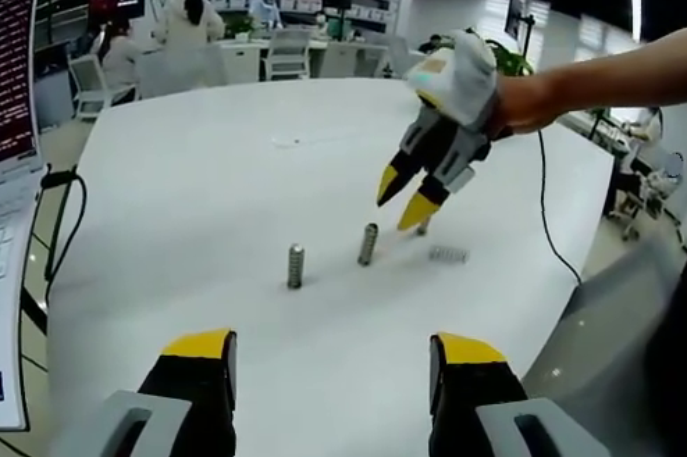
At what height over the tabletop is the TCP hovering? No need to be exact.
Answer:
The tool tip's height over the tabletop is 147 millimetres.
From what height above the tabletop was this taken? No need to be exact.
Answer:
The camera is 260 millimetres above the tabletop.
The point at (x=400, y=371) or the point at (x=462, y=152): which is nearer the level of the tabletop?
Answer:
Of the point at (x=400, y=371) and the point at (x=462, y=152), the point at (x=400, y=371) is lower.
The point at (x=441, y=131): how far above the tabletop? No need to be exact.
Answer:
The point at (x=441, y=131) is 168 millimetres above the tabletop.
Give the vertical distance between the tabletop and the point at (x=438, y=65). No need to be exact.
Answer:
Measured up from the tabletop, the point at (x=438, y=65) is at 239 millimetres.
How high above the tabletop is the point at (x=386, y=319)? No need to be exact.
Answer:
The point at (x=386, y=319) is 0 millimetres above the tabletop.
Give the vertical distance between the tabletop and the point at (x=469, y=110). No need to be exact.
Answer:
The point at (x=469, y=110) is 208 millimetres above the tabletop.
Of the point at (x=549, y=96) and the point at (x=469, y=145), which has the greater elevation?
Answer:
Of the point at (x=549, y=96) and the point at (x=469, y=145), the point at (x=549, y=96) is higher.
